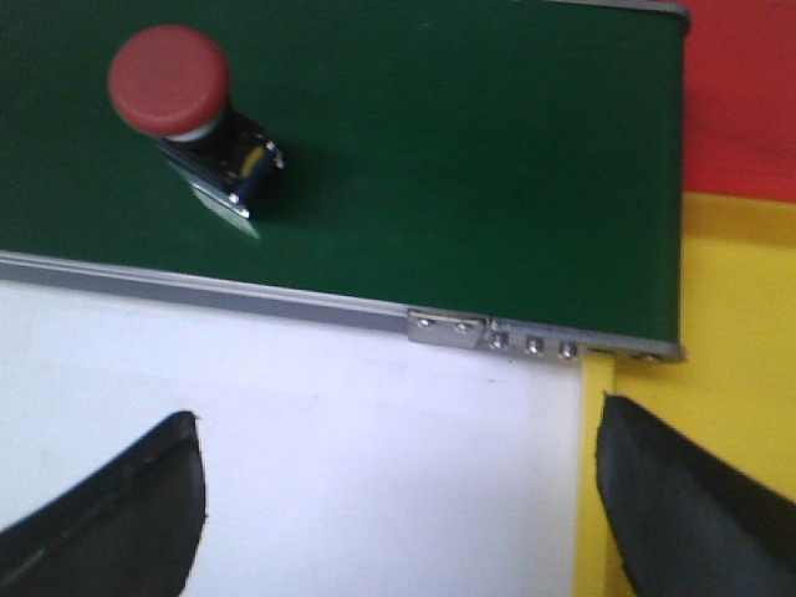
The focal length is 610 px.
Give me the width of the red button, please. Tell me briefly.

Just about 4 cm.

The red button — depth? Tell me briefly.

About 19 cm from the camera.

